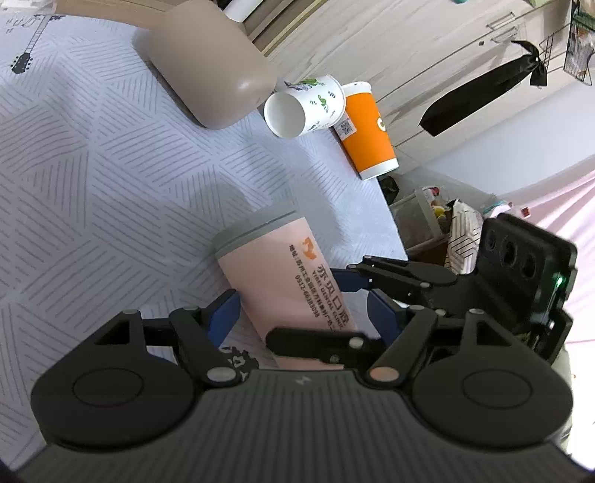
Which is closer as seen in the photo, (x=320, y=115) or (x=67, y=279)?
(x=67, y=279)

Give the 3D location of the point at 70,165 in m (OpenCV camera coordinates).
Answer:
(-0.139, -0.039, 0.121)

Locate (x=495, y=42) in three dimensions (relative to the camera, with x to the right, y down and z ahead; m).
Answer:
(0.564, -0.542, 0.510)

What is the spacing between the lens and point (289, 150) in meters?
0.29

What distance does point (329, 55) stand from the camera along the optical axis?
21.21 inches

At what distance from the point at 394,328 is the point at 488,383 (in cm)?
6.7

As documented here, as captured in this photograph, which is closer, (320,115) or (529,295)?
(529,295)

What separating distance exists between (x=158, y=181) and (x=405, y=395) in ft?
0.59

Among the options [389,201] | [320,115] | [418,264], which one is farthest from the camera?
[389,201]

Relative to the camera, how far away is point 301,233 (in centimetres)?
16.0

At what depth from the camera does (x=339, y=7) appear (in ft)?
1.35

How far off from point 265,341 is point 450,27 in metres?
0.76

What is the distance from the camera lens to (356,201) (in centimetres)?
36.0

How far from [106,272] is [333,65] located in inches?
25.18

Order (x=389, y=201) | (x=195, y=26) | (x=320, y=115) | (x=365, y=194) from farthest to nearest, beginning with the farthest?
(x=389, y=201) > (x=365, y=194) > (x=320, y=115) > (x=195, y=26)

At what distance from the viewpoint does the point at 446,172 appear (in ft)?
4.29

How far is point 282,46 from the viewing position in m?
0.49

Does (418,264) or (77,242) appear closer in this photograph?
(77,242)

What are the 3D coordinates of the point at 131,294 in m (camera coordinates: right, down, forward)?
(-0.093, 0.035, 0.130)

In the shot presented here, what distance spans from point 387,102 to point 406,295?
2.426ft

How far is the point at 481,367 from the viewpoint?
0.05 m

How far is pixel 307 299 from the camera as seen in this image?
14.9cm

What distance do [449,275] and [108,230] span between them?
0.24 m
